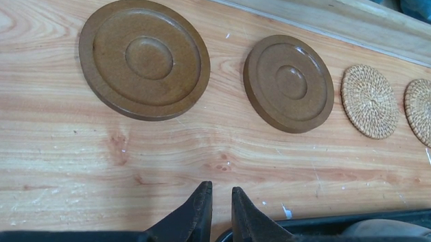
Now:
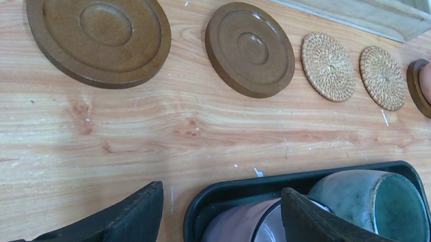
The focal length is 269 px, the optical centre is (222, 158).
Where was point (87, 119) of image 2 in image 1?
[123, 150]
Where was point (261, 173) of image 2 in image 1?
[289, 212]
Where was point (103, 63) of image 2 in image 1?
[142, 96]
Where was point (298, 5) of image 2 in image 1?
[342, 37]
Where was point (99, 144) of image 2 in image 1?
[131, 176]
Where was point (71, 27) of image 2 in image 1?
[117, 61]
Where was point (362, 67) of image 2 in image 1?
[406, 102]
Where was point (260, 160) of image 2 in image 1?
[289, 197]
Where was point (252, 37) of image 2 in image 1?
[292, 70]
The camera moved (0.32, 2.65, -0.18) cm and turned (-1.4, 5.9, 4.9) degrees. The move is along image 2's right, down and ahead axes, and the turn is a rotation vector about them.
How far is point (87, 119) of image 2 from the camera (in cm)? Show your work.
Same point in image 1: (123, 150)
Lens distortion: small
With the camera's turn undone = (123, 150) rotated by (1.4, -5.9, -4.9) degrees = (90, 153)
Parallax in y = 153 - 119 = 34 px
Pixels from centre = 153 - 158 = -5 px
Depth = (focal length × move down - pixels from centre × move ahead) / parallax = (269 × 2.65 - (-5) × (-0.18)) / 34 = (712.85 - 0.9) / 34 = 711.95 / 34 = 20.9 cm
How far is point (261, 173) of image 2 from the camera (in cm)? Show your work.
Same point in image 1: (289, 212)
Lens distortion: small
With the camera's turn undone = (289, 212) rotated by (1.4, -5.9, -4.9) degrees = (264, 200)
Parallax in y = 200 - 173 = 27 px
Pixels from centre = 200 - 158 = 42 px
Depth = (focal length × move down - pixels from centre × move ahead) / parallax = (269 × 2.65 - 42 × (-0.18)) / 27 = (712.85 - (-7.56)) / 27 = 720.41 / 27 = 26.7 cm
